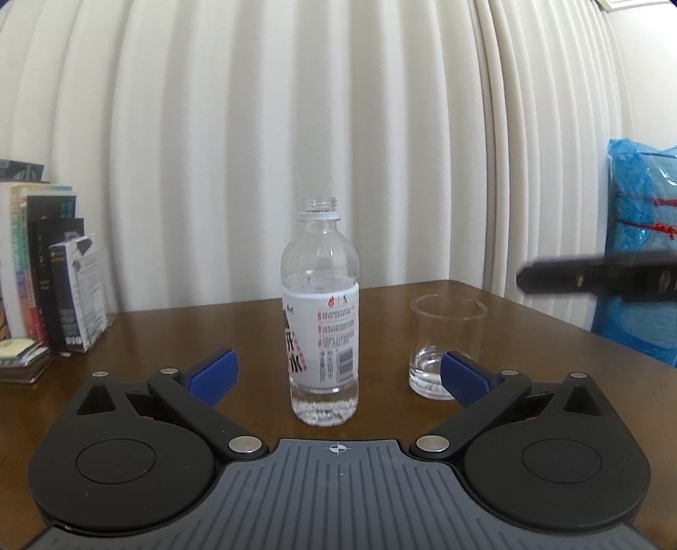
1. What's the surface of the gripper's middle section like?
It has parallel ridges running along it.
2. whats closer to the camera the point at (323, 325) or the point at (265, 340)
the point at (323, 325)
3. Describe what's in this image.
A gripper with two open fingers faces a wooden table holding a clear bottle and a drinking glass, with books to the left and pale curtains behind.
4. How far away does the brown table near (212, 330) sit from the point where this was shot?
442 millimeters
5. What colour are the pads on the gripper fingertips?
They're dark blue.
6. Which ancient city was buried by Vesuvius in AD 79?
Pompeii
